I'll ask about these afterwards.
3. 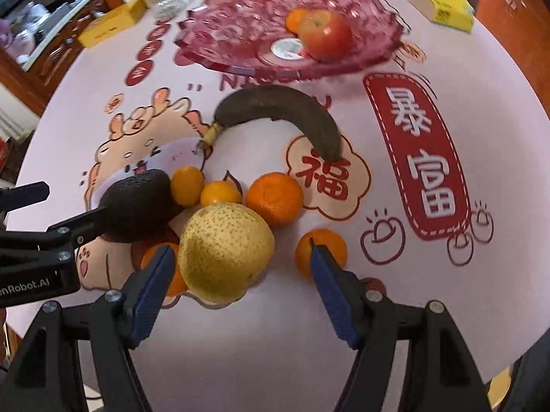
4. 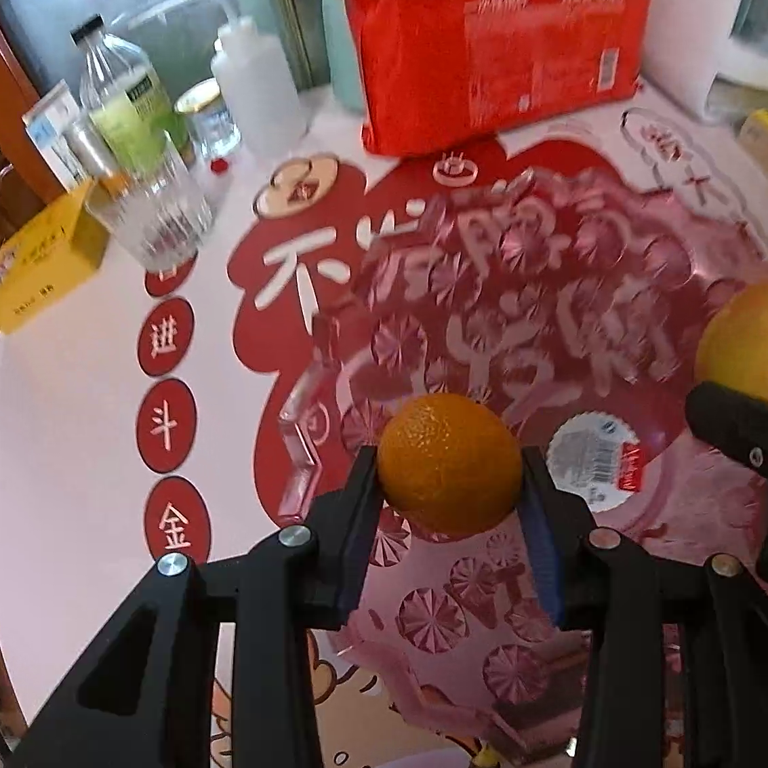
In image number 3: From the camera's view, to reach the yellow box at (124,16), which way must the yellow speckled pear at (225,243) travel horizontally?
Left
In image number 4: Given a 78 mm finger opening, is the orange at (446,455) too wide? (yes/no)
No
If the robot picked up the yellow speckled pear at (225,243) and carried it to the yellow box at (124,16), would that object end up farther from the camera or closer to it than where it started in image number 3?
Farther
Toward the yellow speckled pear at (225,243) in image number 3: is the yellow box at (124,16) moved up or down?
Down
